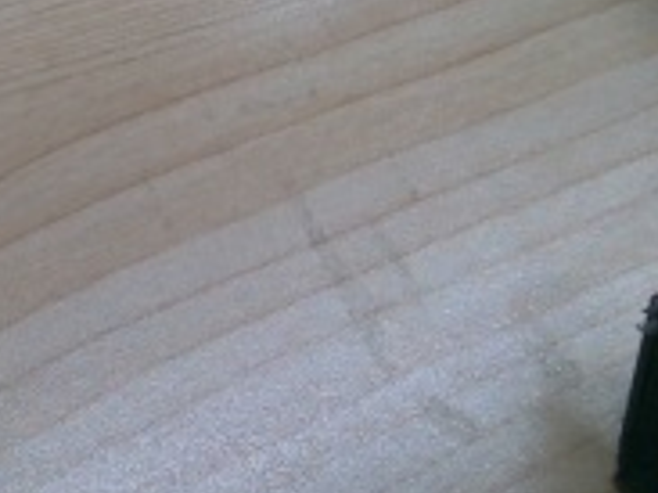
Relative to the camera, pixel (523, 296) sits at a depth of 116 millimeters.
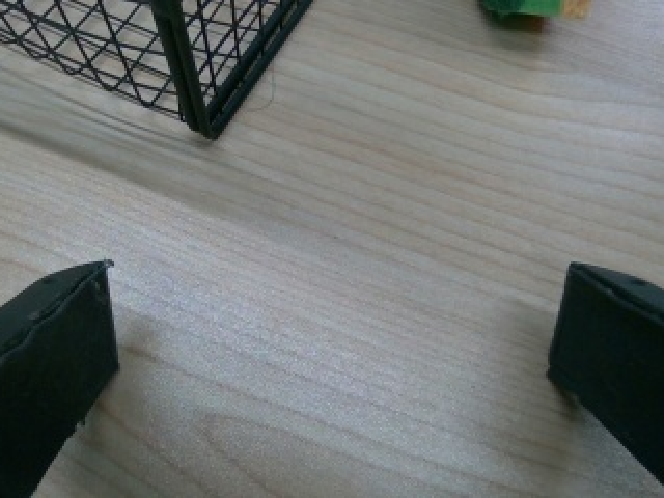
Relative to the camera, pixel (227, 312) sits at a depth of 99 millimeters.
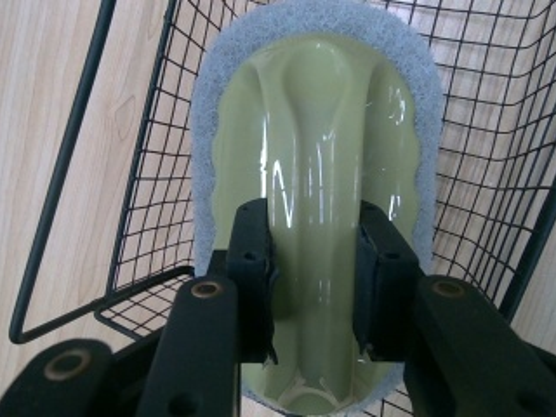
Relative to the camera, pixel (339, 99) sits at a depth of 86 millimeters.
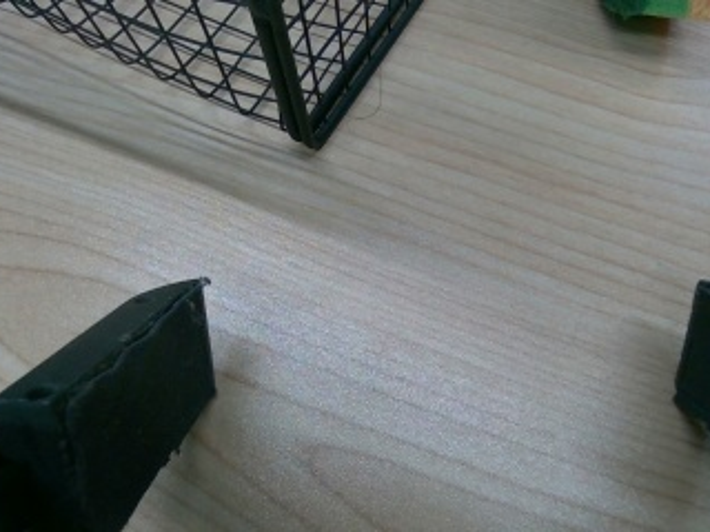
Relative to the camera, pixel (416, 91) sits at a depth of 131 millimeters.
